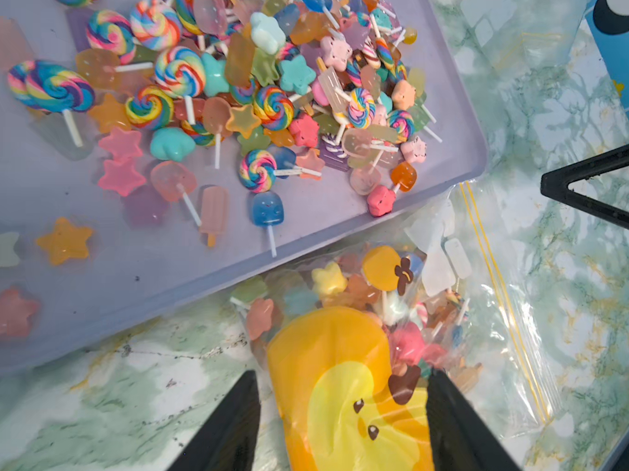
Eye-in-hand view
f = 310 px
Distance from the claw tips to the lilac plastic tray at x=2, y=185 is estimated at 19.4 centimeters.
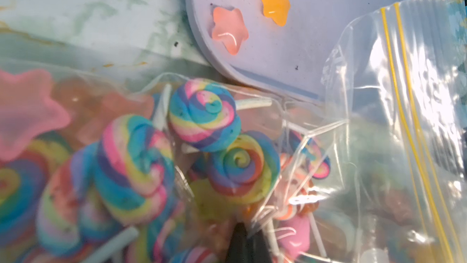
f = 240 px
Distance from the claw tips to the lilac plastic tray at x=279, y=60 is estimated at 8.9 centimeters.
